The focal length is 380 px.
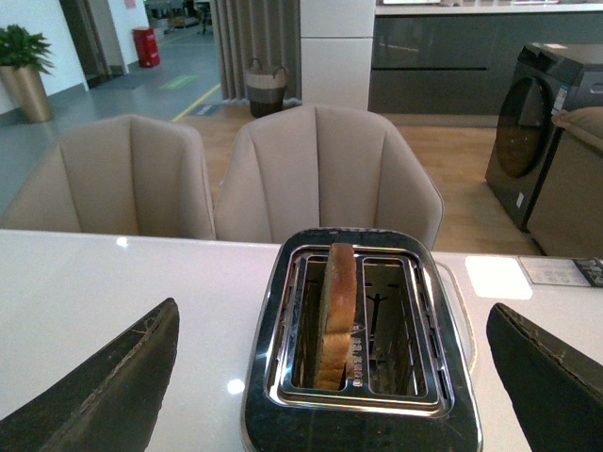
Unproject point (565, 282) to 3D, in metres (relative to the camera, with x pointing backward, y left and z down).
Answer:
(-0.611, -0.435, 0.087)

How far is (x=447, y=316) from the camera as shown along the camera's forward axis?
0.30 meters

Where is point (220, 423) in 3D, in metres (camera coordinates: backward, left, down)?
(-0.430, 0.093, 0.224)

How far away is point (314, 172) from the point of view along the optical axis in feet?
2.91

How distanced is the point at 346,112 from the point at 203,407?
26.70 inches

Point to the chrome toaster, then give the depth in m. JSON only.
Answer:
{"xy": [363, 414], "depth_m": 0.229}

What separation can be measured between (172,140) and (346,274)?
25.83 inches

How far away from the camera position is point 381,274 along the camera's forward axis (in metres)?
0.37

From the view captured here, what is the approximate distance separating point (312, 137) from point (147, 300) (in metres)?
0.51

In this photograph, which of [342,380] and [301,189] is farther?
[301,189]

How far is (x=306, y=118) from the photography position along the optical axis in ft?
2.83

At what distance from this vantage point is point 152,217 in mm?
872

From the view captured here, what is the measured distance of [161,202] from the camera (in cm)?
84.7

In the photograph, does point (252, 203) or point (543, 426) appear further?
point (252, 203)

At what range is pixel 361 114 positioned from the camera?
0.87 metres

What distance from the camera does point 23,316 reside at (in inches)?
22.59

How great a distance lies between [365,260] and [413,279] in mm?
49

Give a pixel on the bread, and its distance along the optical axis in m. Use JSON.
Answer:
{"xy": [337, 311], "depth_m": 0.262}

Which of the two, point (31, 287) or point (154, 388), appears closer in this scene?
point (154, 388)
